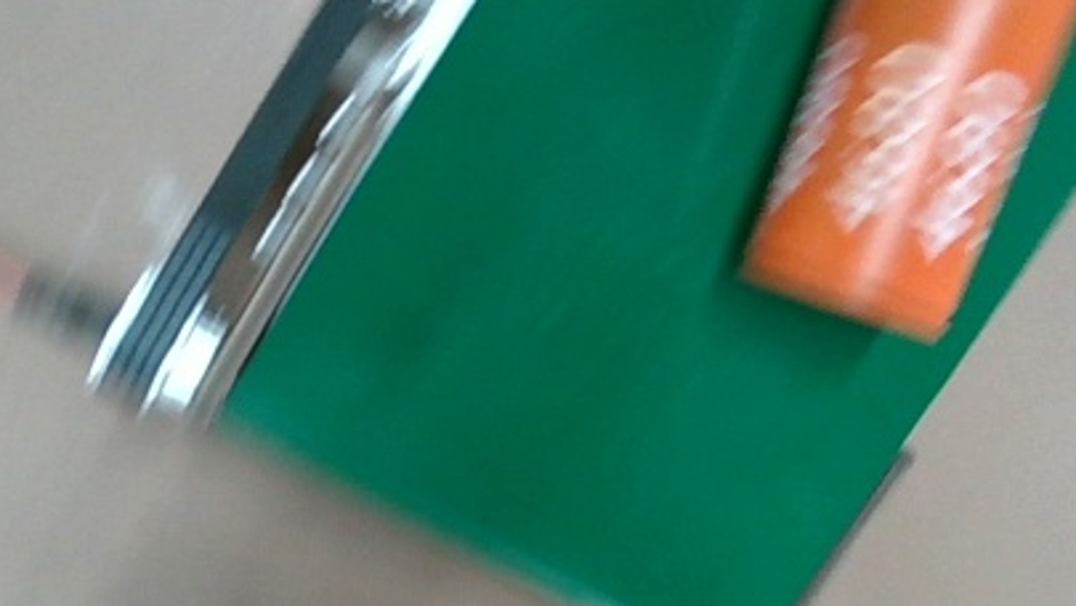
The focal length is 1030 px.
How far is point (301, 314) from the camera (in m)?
0.225
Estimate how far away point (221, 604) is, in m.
0.309
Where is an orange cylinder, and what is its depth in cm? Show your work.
Pixel: (963, 1)
Edge pixels: (814, 64), (1021, 153)
Size in pixels = √((1021 − 814)² + (153 − 64)²) = 225 px
True size ≈ 5.0 cm
Depth = focal length × true size / size in pixels = 1030 × 5.0 / 225 = 22.9 cm
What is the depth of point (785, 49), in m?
0.230
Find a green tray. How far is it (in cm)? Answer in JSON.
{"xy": [519, 346], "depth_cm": 23.5}
